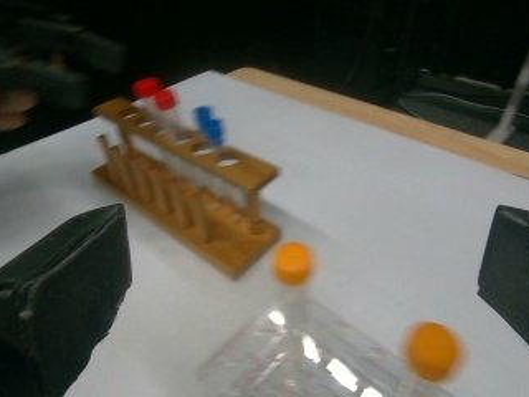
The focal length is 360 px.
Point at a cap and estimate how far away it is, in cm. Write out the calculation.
Location: (293, 255)
Opposite edges: (293, 242), (293, 285)
Size in the image = 285 − 242 = 43 px
Physical size ≈ 2.2 cm
Depth = focal length × physical size / size in the image = 360 × 2.2 / 43 = 18.4 cm
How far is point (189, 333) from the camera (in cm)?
28.1
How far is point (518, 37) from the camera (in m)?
1.81
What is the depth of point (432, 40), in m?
2.04
